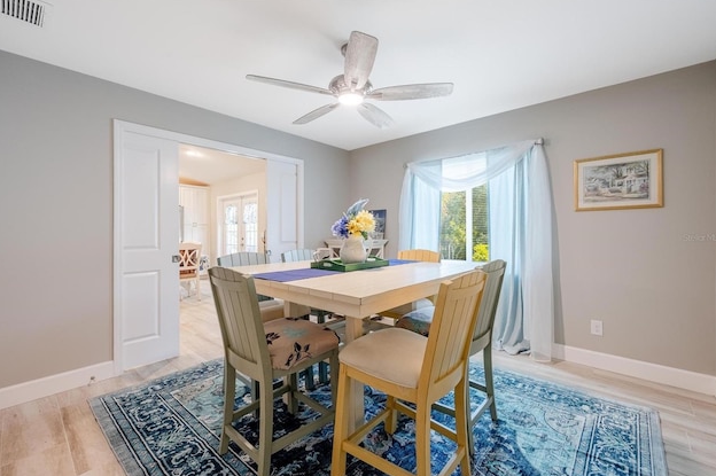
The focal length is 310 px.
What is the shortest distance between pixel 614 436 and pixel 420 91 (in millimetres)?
2329

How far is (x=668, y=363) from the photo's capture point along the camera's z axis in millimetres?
2391

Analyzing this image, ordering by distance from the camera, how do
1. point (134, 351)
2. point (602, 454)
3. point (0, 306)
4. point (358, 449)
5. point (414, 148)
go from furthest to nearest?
point (414, 148)
point (134, 351)
point (0, 306)
point (602, 454)
point (358, 449)

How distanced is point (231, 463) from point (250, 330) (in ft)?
2.49

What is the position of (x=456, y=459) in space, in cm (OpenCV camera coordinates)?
(43, 97, 134)

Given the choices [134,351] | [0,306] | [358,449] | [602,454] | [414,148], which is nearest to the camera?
[358,449]

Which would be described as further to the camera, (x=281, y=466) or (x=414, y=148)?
(x=414, y=148)

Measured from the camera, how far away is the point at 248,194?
6.74 meters

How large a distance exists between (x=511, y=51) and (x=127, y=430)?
343cm

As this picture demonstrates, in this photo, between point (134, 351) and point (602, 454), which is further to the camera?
point (134, 351)

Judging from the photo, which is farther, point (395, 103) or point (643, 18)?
point (395, 103)

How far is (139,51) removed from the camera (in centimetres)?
212

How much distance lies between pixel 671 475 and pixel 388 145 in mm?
3846

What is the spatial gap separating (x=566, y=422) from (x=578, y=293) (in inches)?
52.4

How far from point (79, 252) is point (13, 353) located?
777 mm

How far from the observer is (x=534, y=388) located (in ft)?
7.54

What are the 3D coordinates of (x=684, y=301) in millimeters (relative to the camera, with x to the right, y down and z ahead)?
(2478, 479, 2338)

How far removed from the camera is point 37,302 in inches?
88.1

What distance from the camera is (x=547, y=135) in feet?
9.65

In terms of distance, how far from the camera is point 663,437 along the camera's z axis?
5.73 feet

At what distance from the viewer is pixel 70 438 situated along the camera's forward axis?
1754mm

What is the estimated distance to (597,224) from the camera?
8.85ft

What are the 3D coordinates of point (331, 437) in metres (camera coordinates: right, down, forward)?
(-0.15, 1.13, 1.73)
